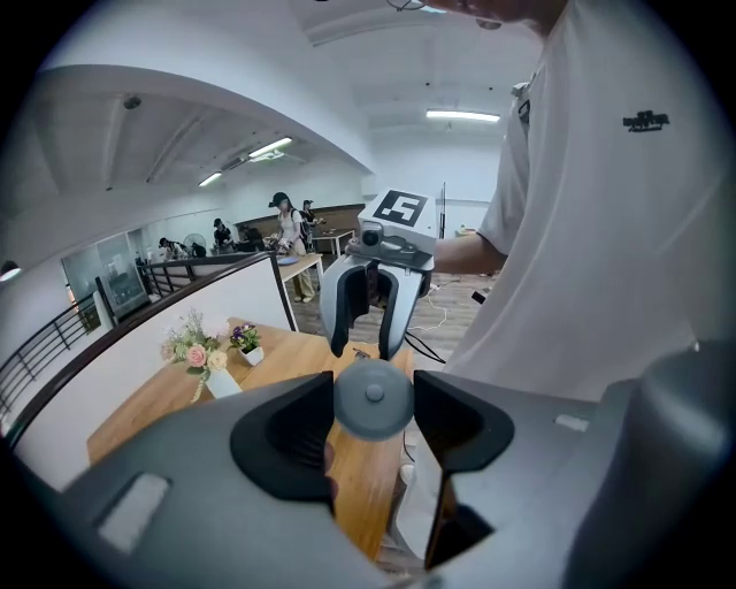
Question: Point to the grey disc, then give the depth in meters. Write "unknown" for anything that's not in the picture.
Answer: <375, 399>, 0.09 m

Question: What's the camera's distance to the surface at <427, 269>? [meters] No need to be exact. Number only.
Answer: 0.19

